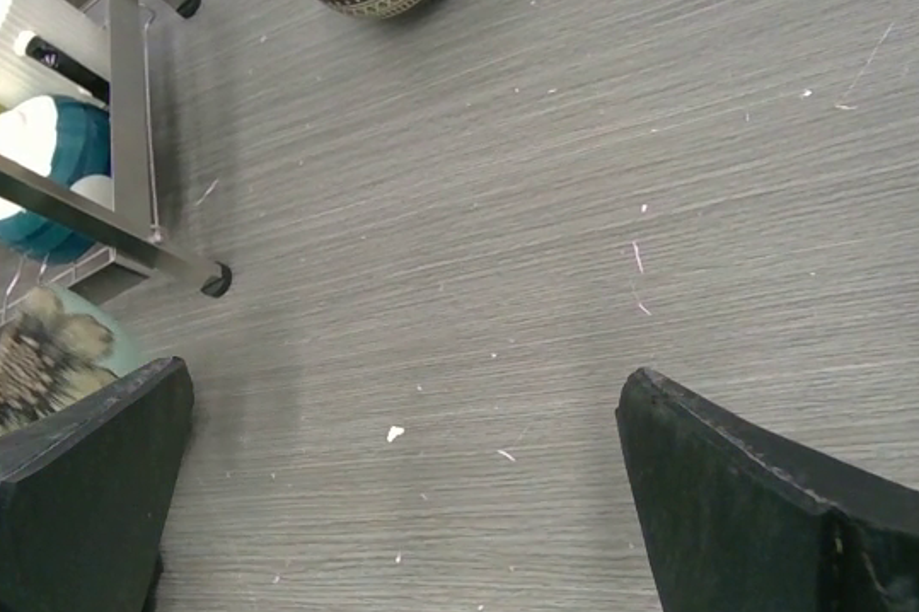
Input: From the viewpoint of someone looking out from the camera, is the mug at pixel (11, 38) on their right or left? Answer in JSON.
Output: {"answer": "left"}
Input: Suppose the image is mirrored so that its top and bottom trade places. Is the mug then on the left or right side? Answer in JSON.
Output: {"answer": "left"}
